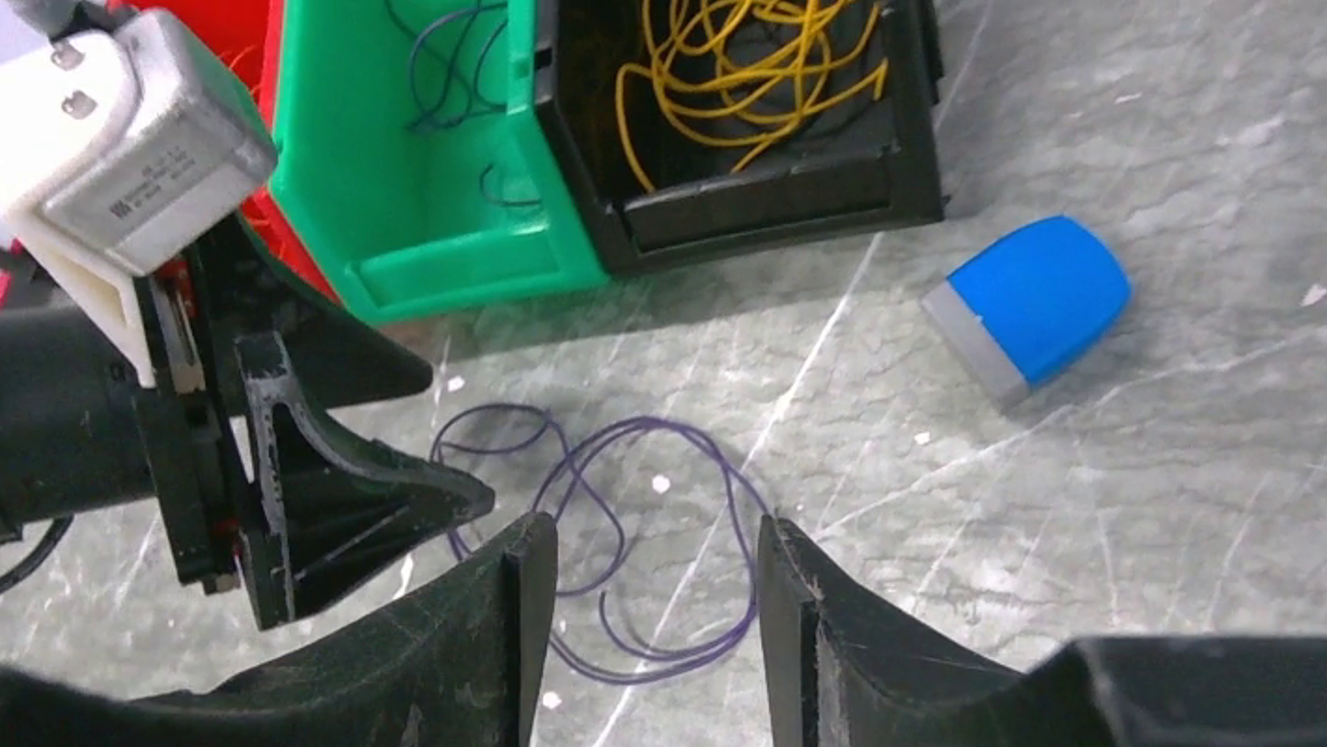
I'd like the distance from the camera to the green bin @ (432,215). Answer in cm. Around 37 cm.
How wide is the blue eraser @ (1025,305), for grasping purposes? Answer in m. Somewhere near 0.05 m.
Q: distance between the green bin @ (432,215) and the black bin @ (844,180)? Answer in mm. About 207 mm, straight-line.
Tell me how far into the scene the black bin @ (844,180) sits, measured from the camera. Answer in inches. 10 in.
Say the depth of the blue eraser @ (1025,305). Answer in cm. Estimated at 24 cm.
